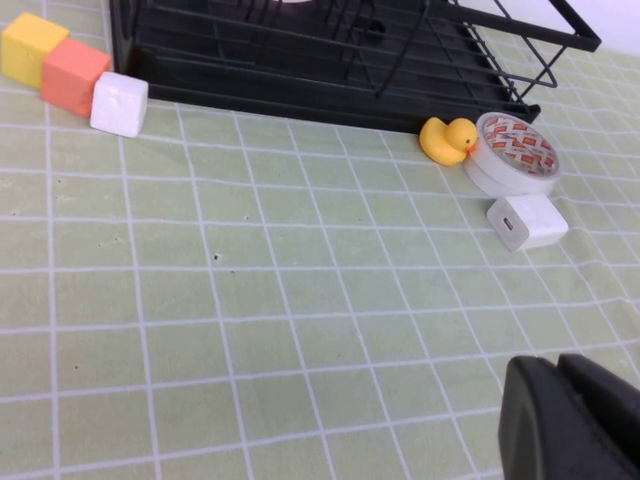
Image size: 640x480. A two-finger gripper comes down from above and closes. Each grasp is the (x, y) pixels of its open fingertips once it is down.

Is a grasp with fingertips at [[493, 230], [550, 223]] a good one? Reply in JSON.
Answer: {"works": true}

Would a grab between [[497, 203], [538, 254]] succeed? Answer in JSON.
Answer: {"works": true}

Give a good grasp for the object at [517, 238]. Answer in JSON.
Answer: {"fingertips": [[489, 200], [538, 257]]}

